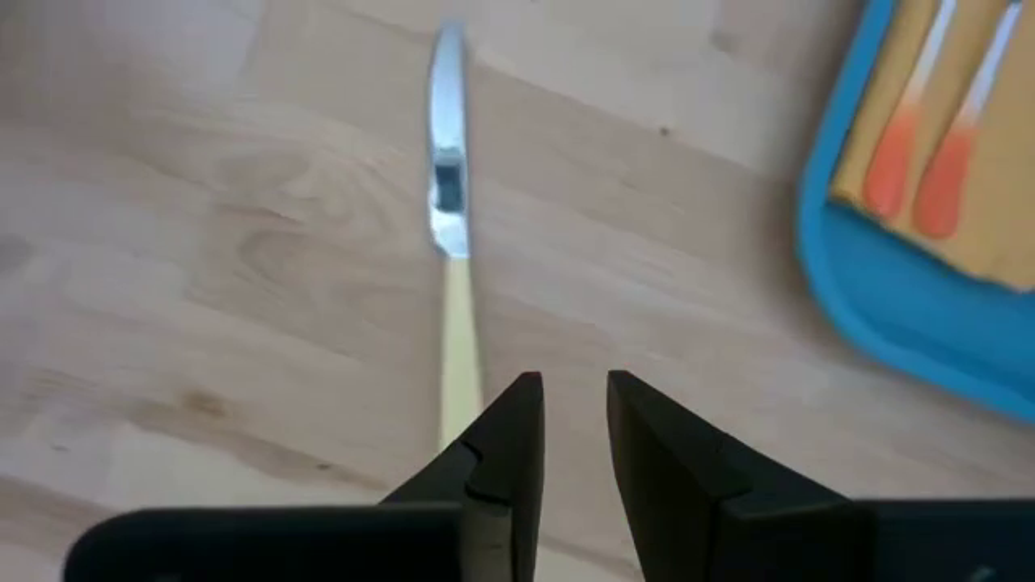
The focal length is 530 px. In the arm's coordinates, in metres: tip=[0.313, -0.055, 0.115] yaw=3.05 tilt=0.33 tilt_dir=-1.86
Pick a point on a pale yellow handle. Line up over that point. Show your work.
Pale yellow handle: pixel (461, 330)
Spot straight below the gripper: (526, 332)
Gap right in the picture ≈ -0.029 m
Gap up in the picture ≈ 0.001 m
Picture right, in the arm's axes = (cos(yaw), sin(yaw)) = (cos(3.05), sin(3.05)) = (-0.996, 0.091)
Picture up, in the arm's axes = (-sin(yaw), cos(yaw)) = (-0.091, -0.996)
Move = gap right * picture right + gap up * picture up = -0.029 * (-0.996, 0.091) + 0.001 * (-0.091, -0.996) = (0.029, -0.004) m
Target = tip + move = (0.313, -0.055) + (0.029, -0.004) = (0.342, -0.059) m
Distance to move = sqrt(0.029^2 + (-0.004)^2) = 0.029 m
Lined up before moving (within 0.02 m)? 0.029 >= 0.02, so no
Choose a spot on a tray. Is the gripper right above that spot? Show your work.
Tray: pixel (882, 316)
Spot straight below the gripper: (526, 332)
Gap right in the picture ≈ 0.169 m
Gap up in the picture ≈ 0.005 m
Picture right, in the arm's axes = (cos(yaw), sin(yaw)) = (cos(3.05), sin(3.05)) = (-0.996, 0.091)
Picture up, in the arm's axes = (-sin(yaw), cos(yaw)) = (-0.091, -0.996)
Move = gap right * picture right + gap up * picture up = 0.169 * (-0.996, 0.091) + 0.005 * (-0.091, -0.996) = (-0.169, 0.010) m
Target = tip + move = (0.313, -0.055) + (-0.169, 0.010) = (0.144, -0.045) m
Distance to move = sqrt((-0.169)^2 + 0.010^2) = 0.169 m
Lined up (within 0.02 m)? 0.169 >= 0.02, so no
